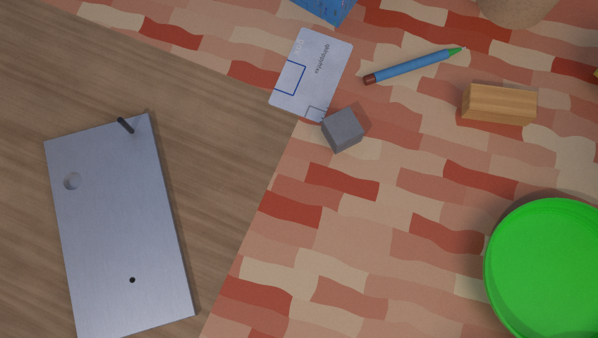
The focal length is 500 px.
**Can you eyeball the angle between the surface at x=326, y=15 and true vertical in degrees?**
0 degrees

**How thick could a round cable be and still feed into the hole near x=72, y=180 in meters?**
0.016 metres

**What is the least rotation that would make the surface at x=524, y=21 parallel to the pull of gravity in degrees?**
1 degree

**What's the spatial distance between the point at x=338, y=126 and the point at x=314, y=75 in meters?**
0.068 metres

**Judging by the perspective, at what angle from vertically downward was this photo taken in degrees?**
15 degrees

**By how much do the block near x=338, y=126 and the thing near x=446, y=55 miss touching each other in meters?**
0.035 metres

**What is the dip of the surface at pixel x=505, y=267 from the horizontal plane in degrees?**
0 degrees

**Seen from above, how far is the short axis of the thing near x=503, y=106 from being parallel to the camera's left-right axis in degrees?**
80 degrees

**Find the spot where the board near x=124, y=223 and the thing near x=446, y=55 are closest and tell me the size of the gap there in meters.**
0.198 metres

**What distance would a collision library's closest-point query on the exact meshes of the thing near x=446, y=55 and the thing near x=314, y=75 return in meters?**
0.020 metres

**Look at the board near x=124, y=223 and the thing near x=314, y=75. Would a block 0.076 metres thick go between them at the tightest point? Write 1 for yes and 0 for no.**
1

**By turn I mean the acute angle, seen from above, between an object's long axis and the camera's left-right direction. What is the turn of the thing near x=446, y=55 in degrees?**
20 degrees

